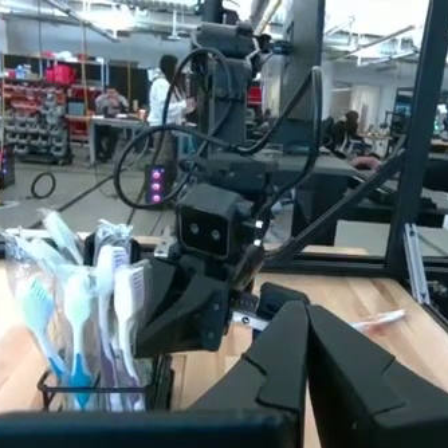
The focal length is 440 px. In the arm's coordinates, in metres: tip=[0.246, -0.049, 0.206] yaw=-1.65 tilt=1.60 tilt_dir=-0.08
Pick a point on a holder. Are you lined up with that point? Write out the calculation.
Holder: pixel (149, 390)
Going straight down, the gripper lands: below the picture
Error right in the picture ≈ -0.076 m
Error up in the picture ≈ 0.152 m
Picture right, in the arm's axes = (cos(yaw), sin(yaw)) = (cos(-1.65), sin(-1.65)) = (-0.079, -0.997)
Picture up, in the arm's axes = (-sin(yaw), cos(yaw)) = (0.997, -0.079)
Move = error right × picture right + error up × picture up = -0.076 × (-0.079, -0.997) + 0.152 × (0.997, -0.079) = (0.158, 0.064) m
Target = tip + move = (0.246, -0.049) + (0.158, 0.064) = (0.404, 0.015) m
Length of the move = √(0.158² + 0.064²) = 0.170 m
Lined up (within 0.02 m)? 0.170 ≥ 0.02, so no
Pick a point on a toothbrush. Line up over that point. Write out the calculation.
Toothbrush: pixel (36, 302)
Going straight down, the gripper lands: below the picture
Error right in the picture ≈ -0.130 m
Error up in the picture ≈ 0.117 m
Picture right, in the arm's axes = (cos(yaw), sin(yaw)) = (cos(-1.65), sin(-1.65)) = (-0.079, -0.997)
Picture up, in the arm's axes = (-sin(yaw), cos(yaw)) = (0.997, -0.079)
Move = error right × picture right + error up × picture up = -0.130 × (-0.079, -0.997) + 0.117 × (0.997, -0.079) = (0.127, 0.120) m
Target = tip + move = (0.246, -0.049) + (0.127, 0.120) = (0.373, 0.071) m
Length of the move = √(0.127² + 0.120²) = 0.175 m
Already lined up (within 0.02 m)? 0.175 ≥ 0.02, so no
